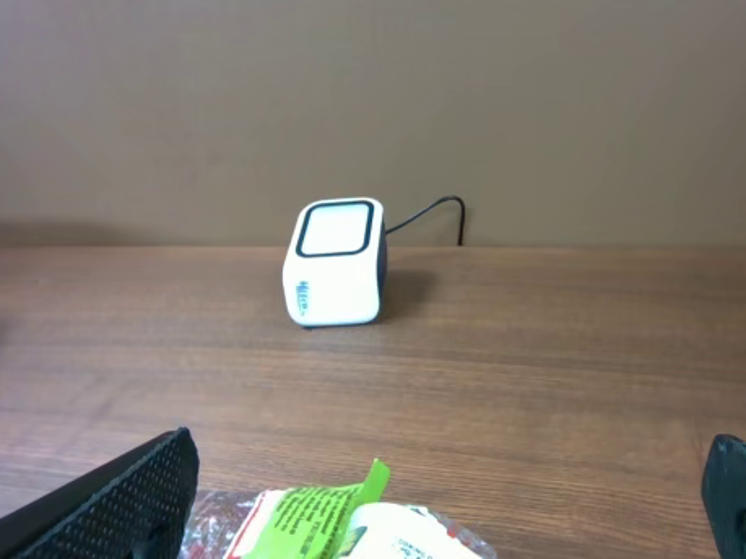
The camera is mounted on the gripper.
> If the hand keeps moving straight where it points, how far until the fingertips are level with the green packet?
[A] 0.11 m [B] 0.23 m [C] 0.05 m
A
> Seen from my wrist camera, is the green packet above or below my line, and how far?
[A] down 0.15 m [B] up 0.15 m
A
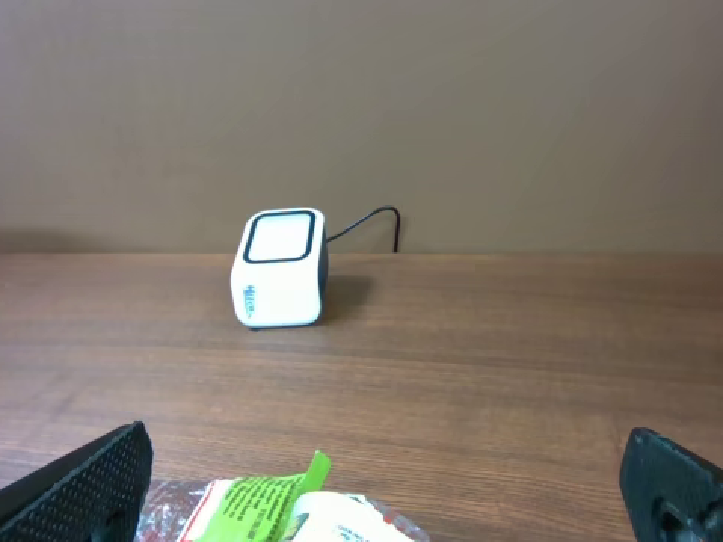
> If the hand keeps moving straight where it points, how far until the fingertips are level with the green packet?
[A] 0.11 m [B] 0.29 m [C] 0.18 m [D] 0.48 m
A
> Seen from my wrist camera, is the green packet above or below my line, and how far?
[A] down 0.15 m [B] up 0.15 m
A
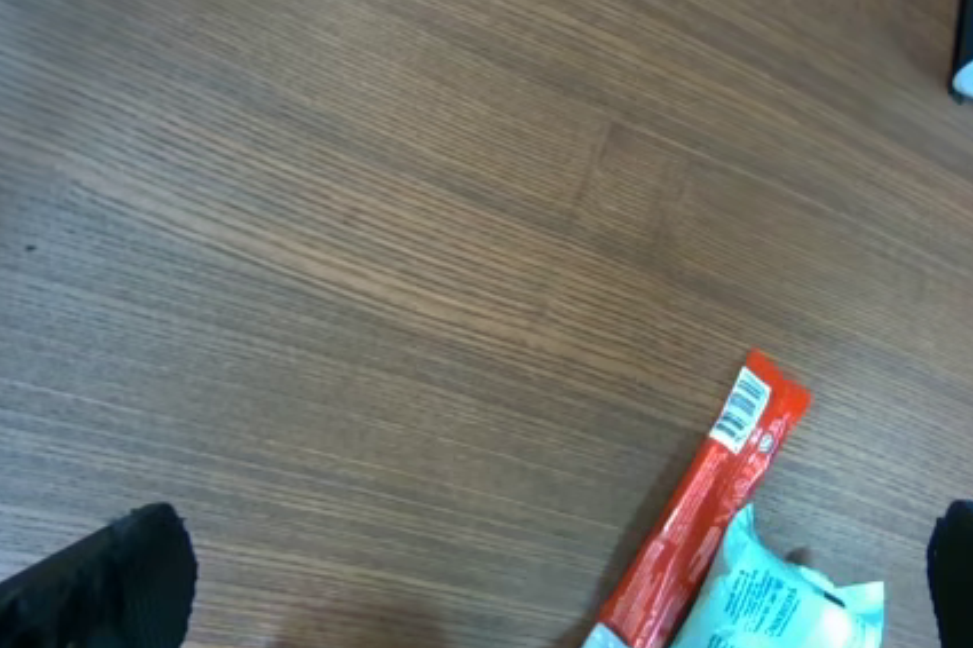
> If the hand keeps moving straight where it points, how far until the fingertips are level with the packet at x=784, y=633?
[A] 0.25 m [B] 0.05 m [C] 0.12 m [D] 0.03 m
C
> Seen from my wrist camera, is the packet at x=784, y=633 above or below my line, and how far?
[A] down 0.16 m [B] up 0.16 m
A
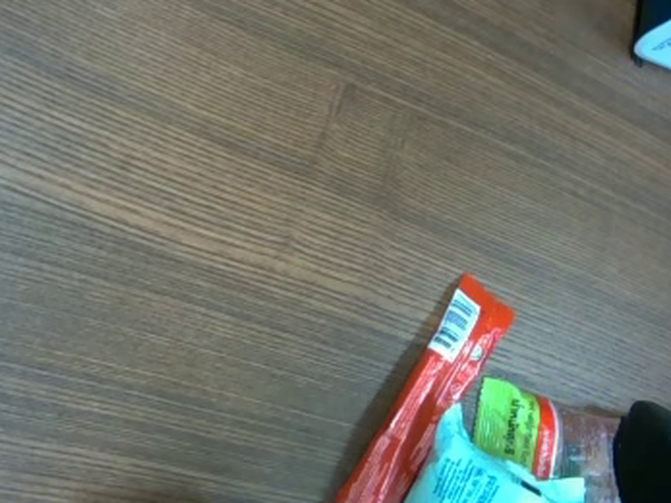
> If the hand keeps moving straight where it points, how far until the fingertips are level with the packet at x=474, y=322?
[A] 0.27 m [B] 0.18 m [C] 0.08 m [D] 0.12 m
B
